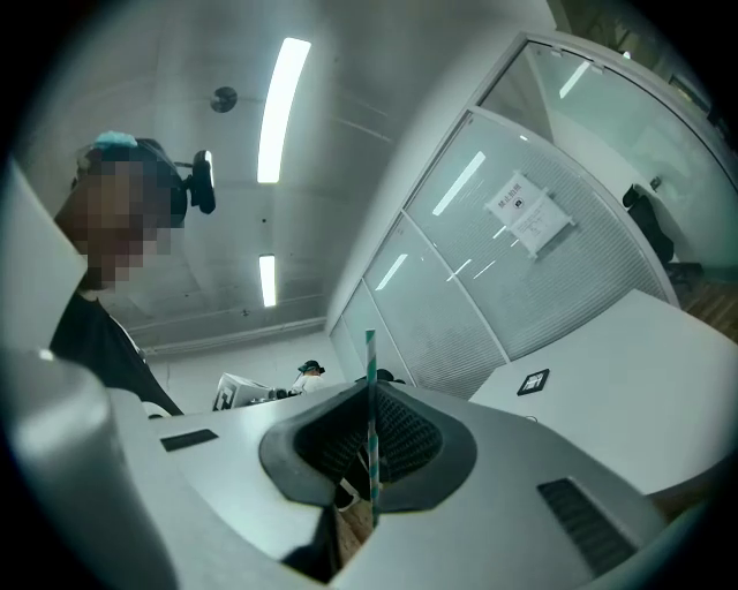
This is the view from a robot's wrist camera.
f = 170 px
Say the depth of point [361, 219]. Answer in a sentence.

The z-distance from the camera to point [361, 219] is 2.20 meters.

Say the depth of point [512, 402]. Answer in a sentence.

The z-distance from the camera to point [512, 402] is 0.51 meters.

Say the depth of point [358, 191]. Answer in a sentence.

The z-distance from the camera to point [358, 191] is 2.20 meters.

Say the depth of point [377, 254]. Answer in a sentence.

The z-distance from the camera to point [377, 254] is 2.06 meters.

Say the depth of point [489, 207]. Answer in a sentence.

The z-distance from the camera to point [489, 207] is 0.98 meters.

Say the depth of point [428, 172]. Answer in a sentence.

The z-distance from the camera to point [428, 172] is 1.32 meters.

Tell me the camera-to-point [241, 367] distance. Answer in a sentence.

In camera coordinates, point [241, 367] has a depth of 2.84 meters.

